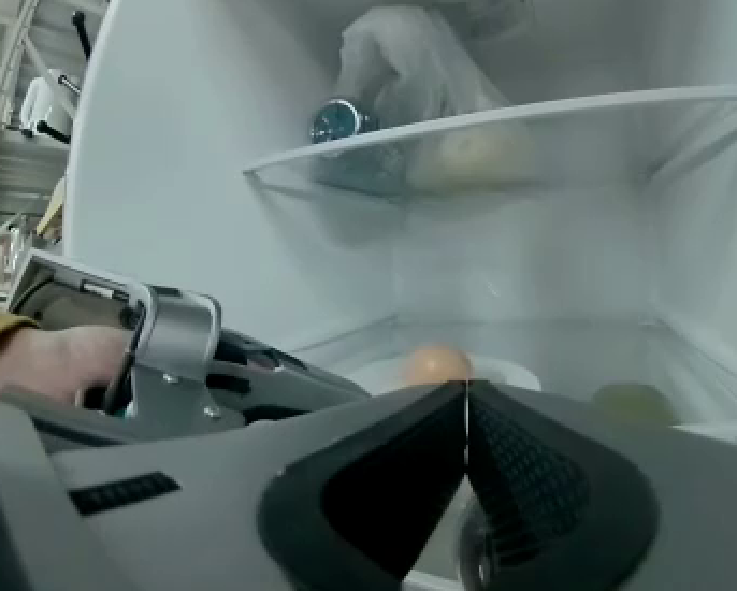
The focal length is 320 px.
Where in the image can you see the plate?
(506,377)

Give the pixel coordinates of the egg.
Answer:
(439, 368)

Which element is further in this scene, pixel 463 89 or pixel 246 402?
pixel 463 89

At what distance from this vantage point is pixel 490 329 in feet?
1.538

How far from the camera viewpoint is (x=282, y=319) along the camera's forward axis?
1.198 ft

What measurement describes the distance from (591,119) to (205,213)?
0.470 meters

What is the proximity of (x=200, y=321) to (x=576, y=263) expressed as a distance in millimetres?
433

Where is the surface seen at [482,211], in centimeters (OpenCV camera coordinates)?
(16.7, -12.4, 45.1)

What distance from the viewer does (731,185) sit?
126mm

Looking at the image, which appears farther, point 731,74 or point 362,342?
point 362,342

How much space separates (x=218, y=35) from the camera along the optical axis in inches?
9.87

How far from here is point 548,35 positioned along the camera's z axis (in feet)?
0.942

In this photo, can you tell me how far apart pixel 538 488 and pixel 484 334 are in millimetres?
424

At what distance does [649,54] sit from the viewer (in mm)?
213

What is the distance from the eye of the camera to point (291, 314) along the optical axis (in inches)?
14.74

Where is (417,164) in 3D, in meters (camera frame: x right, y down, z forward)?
(0.057, -0.164, 0.384)

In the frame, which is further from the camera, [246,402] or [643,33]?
[643,33]

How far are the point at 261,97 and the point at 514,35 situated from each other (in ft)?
1.054

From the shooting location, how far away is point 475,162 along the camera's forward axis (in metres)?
0.333
